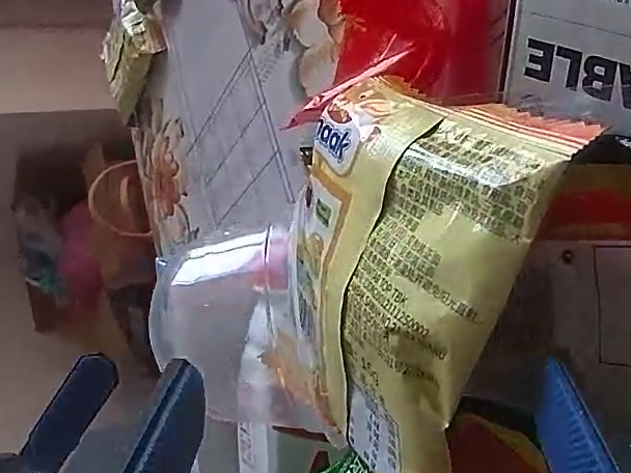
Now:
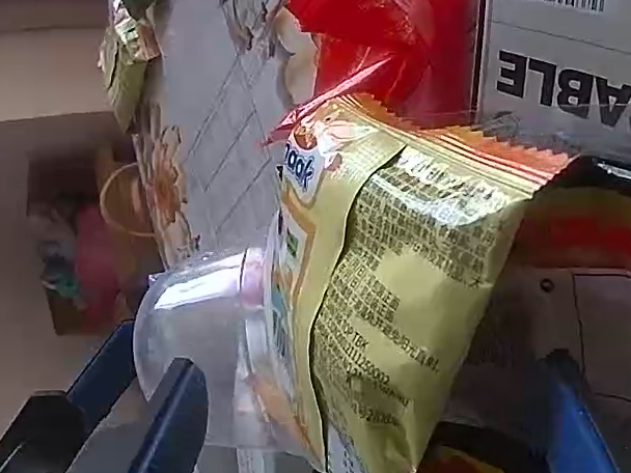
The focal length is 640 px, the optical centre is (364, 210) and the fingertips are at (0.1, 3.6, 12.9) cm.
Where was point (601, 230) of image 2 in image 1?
[622, 203]
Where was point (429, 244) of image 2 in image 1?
[470, 203]
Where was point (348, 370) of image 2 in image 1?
[386, 325]
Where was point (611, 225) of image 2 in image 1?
out of view
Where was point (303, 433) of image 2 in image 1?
[323, 402]
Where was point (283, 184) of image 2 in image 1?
[314, 159]
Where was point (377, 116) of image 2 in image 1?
[411, 95]
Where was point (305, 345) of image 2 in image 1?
[336, 309]
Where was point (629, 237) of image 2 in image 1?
out of view
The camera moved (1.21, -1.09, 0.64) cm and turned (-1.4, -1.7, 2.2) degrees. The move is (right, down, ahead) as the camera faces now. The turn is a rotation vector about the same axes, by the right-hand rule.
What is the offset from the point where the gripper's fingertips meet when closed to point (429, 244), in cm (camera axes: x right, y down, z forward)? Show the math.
Same point in image 1: (470, 203)
Lens distortion: small
Without the rotation = (470, 203) rotated by (1.4, 1.7, -2.2) degrees = (489, 183)
Parallax in y = 183 - 244 = -61 px
Pixels from centre = 183 - 210 = -27 px
Depth = (focal length * move down - pixels from centre * move ahead) / parallax = (640 * (-1.09) - (-27) * 0.64) / (-61) = (-697.6 - (-17.28)) / (-61) = -680.32 / (-61) = 11.2 cm
Right of the camera = (x - centre x) * depth / focal length = (429 - 364) * 11.2 / 640 = 1.1 cm
Down from the camera = (y - centre y) * depth / focal length = (244 - 210) * 11.2 / 640 = 0.6 cm
Offset = (right, down, depth) - fingertips = (1.1, 0.6, 11.2) - (0.1, 3.6, 12.9) = (1.0, -3.0, -1.7) cm
Between the fingers? no
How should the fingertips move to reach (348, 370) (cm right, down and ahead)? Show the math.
Same point in image 1: (386, 325)
Lens distortion: small
Without the rotation = (386, 325) rotated by (1.4, 1.7, -2.2) degrees = (409, 308)
Parallax in y = 308 - 370 = -62 px
Pixels from centre = 308 - 210 = 98 px
Depth = (focal length * move down - pixels from centre * move ahead) / parallax = (640 * (-1.09) - 98 * 0.64) / (-62) = (-697.6 - 62.72) / (-62) = -760.32 / (-62) = 12.3 cm
Right of the camera = (x - centre x) * depth / focal length = (348 - 364) * 12.3 / 640 = -0.3 cm
Down from the camera = (y - centre y) * depth / focal length = (370 - 210) * 12.3 / 640 = 3.1 cm
Offset = (right, down, depth) - fingertips = (-0.3, 3.1, 12.3) - (0.1, 3.6, 12.9) = (-0.4, -0.5, -0.6) cm
Between the fingers? yes
